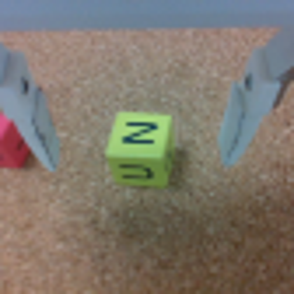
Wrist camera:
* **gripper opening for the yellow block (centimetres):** 3.8
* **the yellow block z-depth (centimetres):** 20.9
